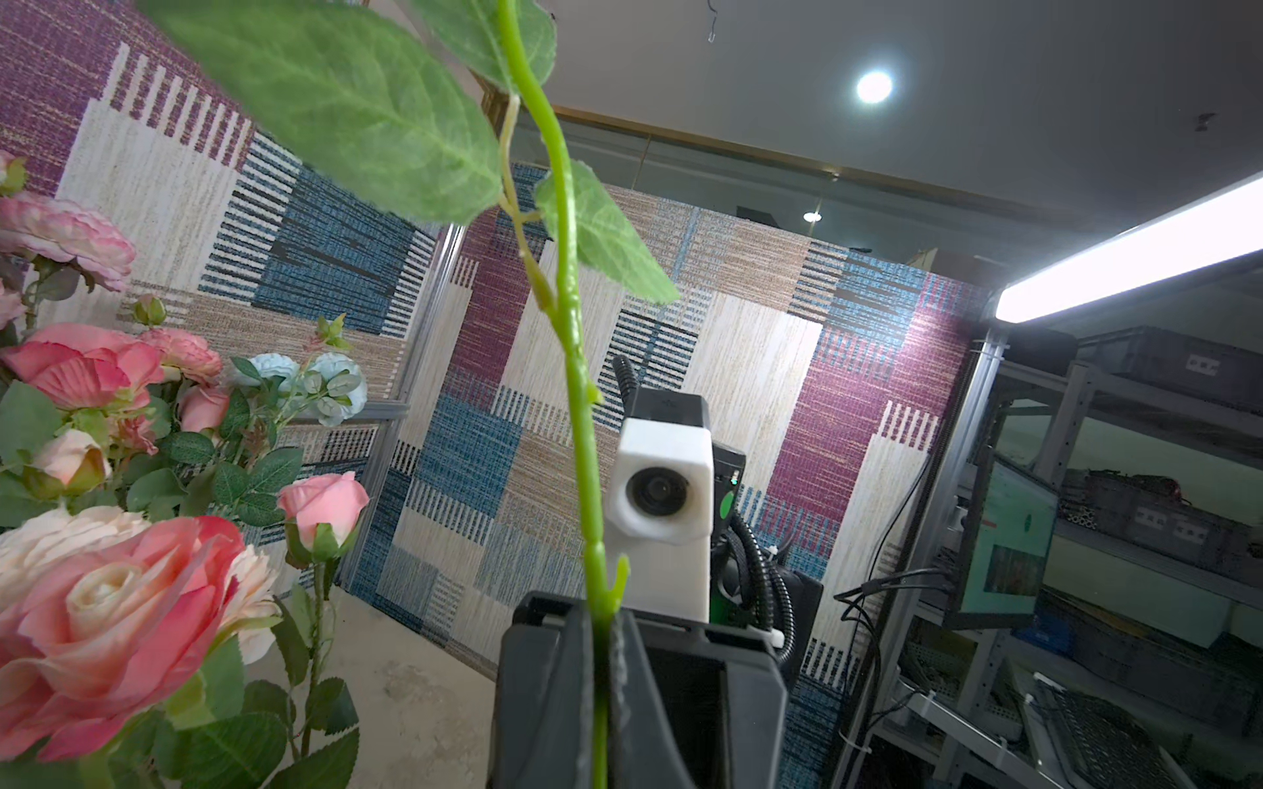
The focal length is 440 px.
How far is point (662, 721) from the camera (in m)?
0.07
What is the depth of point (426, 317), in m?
0.96
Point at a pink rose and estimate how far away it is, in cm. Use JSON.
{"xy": [107, 634], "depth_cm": 14.5}
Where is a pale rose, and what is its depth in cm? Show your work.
Pixel: (321, 500)
Endpoints: (309, 478), (346, 537)
Apparent size = sqrt((346 - 309)^2 + (537 - 478)^2) = 70 px
Physical size: about 4.7 cm
Distance from the camera = focal length * physical size / apparent size = 440 * 4.7 / 70 = 29.5 cm
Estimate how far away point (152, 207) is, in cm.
50.3
